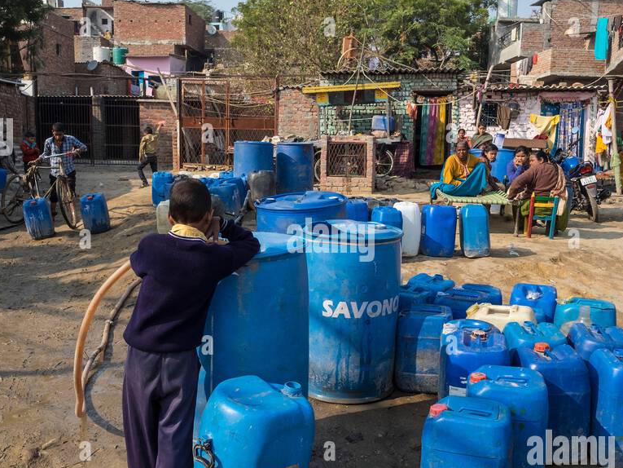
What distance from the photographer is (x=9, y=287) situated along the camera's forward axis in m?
7.97

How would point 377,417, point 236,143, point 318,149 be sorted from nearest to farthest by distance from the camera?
point 377,417
point 236,143
point 318,149

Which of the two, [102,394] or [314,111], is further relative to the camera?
[314,111]

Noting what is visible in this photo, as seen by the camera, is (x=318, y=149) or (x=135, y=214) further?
(x=318, y=149)

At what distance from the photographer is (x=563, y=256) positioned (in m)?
8.82

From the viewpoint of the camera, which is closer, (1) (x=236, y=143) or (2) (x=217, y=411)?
(2) (x=217, y=411)

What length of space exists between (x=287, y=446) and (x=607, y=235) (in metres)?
9.07

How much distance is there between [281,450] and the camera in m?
2.84

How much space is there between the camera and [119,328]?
6.32 metres

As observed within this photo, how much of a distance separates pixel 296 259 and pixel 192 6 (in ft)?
195

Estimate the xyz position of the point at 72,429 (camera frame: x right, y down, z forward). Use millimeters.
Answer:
(-1533, 1251, 4309)

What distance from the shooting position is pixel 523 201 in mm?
9889

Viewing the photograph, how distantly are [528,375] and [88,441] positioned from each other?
264 cm

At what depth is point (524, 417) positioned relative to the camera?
3398 mm

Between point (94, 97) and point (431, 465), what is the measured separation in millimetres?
22471

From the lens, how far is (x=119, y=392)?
4868mm

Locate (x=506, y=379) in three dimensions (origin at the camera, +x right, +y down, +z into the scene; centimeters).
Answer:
(103, 76, 349)

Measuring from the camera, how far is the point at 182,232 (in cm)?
306

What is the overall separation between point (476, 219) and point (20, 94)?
16.5 meters

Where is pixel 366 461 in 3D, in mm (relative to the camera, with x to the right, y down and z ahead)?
(323, 1346, 3917)

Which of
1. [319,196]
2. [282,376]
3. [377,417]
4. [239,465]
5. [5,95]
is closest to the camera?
[239,465]

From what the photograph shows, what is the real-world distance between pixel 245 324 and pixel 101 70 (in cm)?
2874

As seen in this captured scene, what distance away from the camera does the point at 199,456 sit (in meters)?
2.87
